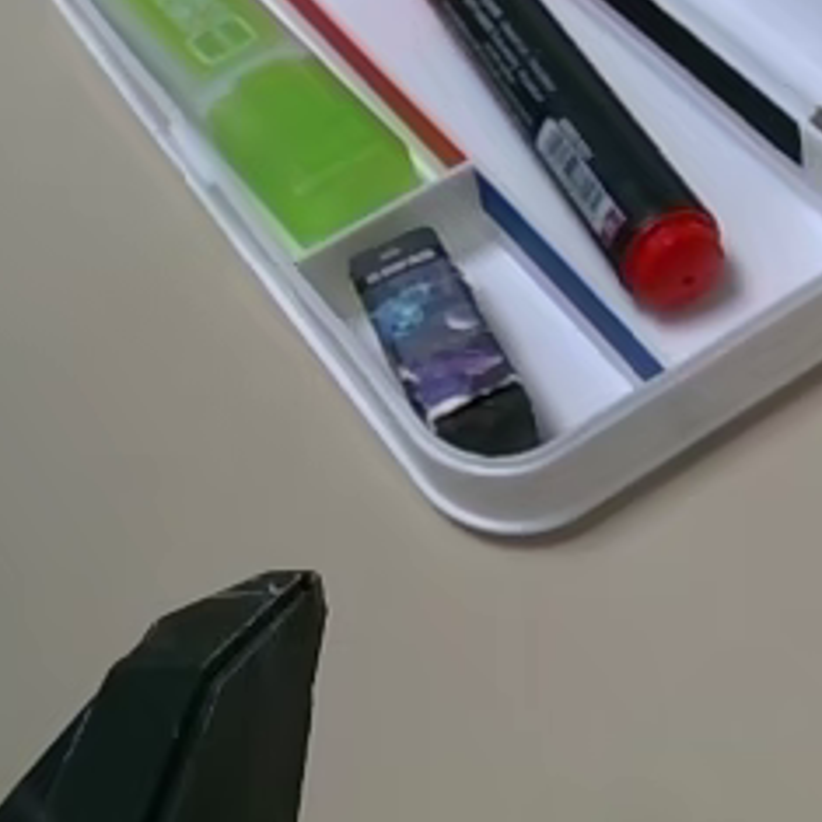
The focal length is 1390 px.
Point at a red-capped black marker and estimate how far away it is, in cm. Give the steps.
Pixel: (627, 194)
Edges: (515, 117), (590, 65)
Apparent size = sqrt((590 - 515)^2 + (117 - 65)^2) = 91 px
Physical size ≈ 1.6 cm
Distance from the camera = focal length * physical size / apparent size = 1390 * 1.6 / 91 = 24.4 cm
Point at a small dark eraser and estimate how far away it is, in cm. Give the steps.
Pixel: (428, 316)
Edges: (400, 376), (486, 329)
Apparent size = sqrt((486 - 400)^2 + (376 - 329)^2) = 98 px
Physical size ≈ 1.5 cm
Distance from the camera = focal length * physical size / apparent size = 1390 * 1.5 / 98 = 21.3 cm
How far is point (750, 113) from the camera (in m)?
0.239
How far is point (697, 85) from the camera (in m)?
0.247
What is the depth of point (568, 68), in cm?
24.2
